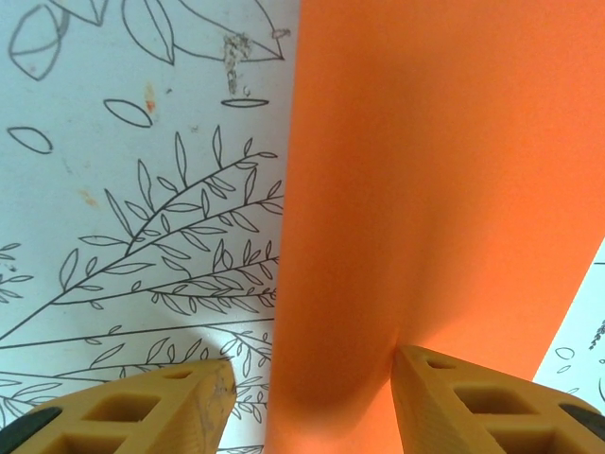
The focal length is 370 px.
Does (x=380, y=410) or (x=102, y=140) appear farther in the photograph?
(x=380, y=410)

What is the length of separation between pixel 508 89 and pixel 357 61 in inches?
1.26

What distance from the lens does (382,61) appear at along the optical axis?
6.4cm

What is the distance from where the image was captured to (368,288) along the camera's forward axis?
0.084 m

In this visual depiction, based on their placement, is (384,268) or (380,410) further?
(380,410)

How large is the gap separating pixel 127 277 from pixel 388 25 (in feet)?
0.218

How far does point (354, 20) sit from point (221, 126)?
28mm

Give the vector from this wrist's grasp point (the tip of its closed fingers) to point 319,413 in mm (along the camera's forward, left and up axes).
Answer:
(7, -4, -16)

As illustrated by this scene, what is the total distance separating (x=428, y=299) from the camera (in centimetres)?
9.1

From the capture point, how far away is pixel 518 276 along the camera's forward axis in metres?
0.096

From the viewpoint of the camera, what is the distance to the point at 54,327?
0.074 metres

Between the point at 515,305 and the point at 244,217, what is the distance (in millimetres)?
79

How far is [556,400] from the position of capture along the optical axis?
63mm

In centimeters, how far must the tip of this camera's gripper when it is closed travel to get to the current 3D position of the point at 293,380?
0.5

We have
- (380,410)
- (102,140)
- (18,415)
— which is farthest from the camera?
(380,410)

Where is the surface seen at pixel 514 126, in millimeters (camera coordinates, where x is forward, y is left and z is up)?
(76, -44, 21)

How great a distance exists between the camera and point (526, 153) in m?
0.079

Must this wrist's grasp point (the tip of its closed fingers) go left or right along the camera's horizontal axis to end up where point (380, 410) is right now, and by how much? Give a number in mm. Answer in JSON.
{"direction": "right", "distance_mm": 22}

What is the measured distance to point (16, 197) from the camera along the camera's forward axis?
0.062 m

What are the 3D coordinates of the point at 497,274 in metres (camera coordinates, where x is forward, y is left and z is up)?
(0.094, -0.051, -0.012)

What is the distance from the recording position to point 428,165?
0.075 metres

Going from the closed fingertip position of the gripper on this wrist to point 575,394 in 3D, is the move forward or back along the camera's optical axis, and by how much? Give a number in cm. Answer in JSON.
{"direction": "forward", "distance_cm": 3.9}

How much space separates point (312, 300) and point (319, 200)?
0.024 metres

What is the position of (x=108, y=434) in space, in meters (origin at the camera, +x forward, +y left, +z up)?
(0.058, 0.030, -0.033)

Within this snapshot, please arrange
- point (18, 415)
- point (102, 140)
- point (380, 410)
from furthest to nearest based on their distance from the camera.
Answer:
point (380, 410), point (18, 415), point (102, 140)

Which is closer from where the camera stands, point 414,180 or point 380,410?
point 414,180

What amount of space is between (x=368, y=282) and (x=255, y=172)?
0.036 m
